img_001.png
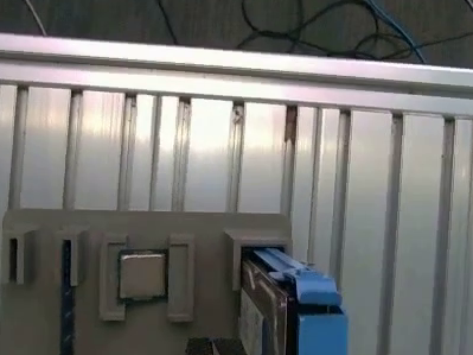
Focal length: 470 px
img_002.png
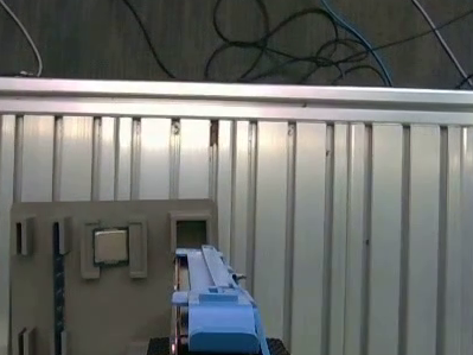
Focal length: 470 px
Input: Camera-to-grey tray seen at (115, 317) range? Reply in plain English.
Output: 18.5 inches from the camera.
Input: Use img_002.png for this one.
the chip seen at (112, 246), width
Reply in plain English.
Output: My estimate is 1.3 inches.
